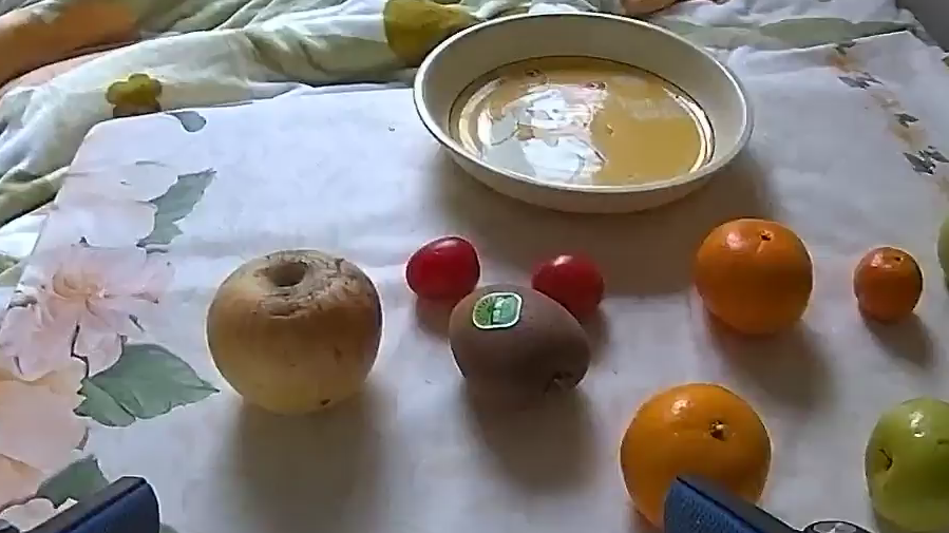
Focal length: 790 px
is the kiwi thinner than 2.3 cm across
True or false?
false
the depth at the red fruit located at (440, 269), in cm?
36.2
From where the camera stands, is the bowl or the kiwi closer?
kiwi
